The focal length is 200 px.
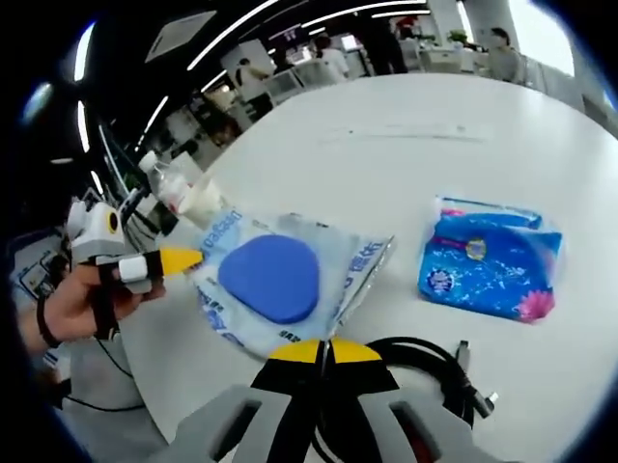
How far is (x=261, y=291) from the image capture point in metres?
0.150

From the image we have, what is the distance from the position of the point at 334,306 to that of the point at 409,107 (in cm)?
42.7

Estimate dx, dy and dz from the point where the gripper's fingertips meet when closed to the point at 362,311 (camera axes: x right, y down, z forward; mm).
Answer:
(23, 0, 26)

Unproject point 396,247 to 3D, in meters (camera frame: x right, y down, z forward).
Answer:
(0.069, 0.006, 0.174)

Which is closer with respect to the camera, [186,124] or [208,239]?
[208,239]

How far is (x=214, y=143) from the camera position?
3284 mm

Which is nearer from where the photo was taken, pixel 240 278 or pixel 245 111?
pixel 240 278

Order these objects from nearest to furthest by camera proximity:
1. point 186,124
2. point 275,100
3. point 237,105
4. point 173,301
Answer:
point 173,301, point 275,100, point 237,105, point 186,124

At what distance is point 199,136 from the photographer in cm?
331.8

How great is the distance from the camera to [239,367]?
159mm

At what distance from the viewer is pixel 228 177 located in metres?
0.439

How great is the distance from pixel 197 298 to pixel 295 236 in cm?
18.0

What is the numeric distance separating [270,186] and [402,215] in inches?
8.63

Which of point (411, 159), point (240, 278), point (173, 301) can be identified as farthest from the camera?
point (173, 301)

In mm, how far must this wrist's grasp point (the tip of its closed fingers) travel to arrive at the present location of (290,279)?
47

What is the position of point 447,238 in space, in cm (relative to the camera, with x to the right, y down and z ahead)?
(10.2, -0.2, 14.1)

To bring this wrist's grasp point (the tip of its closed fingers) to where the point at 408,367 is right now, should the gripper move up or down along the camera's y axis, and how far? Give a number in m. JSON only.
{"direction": "down", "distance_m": 0.033}

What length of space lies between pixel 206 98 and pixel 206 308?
4.404 meters

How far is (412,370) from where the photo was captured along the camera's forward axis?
110 millimetres

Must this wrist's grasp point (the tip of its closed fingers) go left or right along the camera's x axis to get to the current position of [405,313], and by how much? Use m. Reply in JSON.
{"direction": "right", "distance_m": 0.053}

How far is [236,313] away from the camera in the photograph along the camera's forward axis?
0.160m

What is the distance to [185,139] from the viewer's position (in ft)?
10.843

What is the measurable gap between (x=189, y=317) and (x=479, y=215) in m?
0.345

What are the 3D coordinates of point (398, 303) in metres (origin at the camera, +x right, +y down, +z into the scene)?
(0.061, 0.048, 0.145)

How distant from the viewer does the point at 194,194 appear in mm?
251

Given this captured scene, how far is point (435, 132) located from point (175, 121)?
16.042ft
